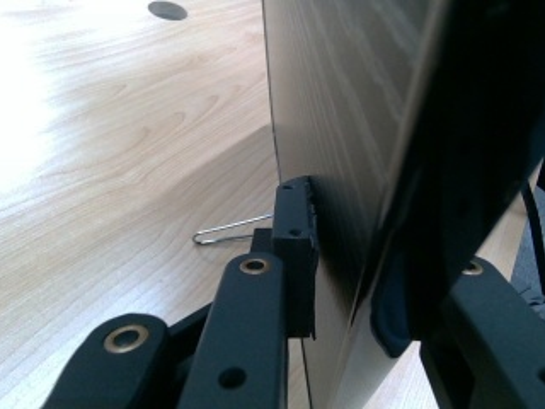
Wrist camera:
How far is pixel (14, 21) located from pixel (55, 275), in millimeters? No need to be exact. 309 mm.
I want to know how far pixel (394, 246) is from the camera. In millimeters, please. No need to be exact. 55 mm.
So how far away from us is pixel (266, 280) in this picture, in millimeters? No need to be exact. 72 mm.
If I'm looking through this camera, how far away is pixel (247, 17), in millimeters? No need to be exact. 539 mm.
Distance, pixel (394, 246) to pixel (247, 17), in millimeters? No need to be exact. 561 mm.
